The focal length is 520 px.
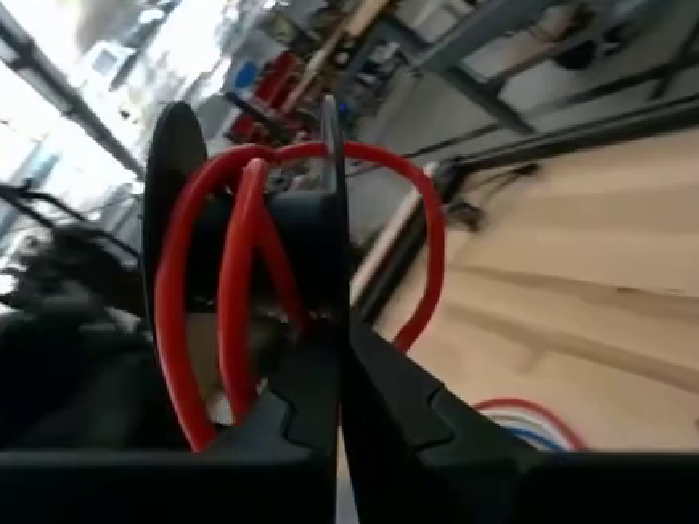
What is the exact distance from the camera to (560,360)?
1.298 feet

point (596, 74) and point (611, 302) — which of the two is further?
point (596, 74)

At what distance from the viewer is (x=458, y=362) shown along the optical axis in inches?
19.80

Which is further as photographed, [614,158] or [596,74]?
[596,74]

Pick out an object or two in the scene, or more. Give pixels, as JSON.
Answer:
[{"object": "red wire", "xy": [246, 269]}]

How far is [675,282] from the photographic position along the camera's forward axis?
353 mm

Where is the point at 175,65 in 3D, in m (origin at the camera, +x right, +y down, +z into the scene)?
(-1.637, -1.855, 4.673)

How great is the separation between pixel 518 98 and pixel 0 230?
14.512 feet

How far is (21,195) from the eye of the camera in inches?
85.23

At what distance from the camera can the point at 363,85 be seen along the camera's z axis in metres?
4.973

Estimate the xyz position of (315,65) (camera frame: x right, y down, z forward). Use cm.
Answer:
(-31.3, -177.4, 461.0)

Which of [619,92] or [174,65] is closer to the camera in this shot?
[619,92]

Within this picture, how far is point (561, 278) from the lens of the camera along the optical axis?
1.477 feet

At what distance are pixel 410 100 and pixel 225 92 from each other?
1739 mm

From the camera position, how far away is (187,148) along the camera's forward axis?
12.1cm

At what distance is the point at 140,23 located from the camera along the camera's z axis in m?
4.471

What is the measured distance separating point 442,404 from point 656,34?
2485 millimetres

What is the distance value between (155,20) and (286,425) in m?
5.338
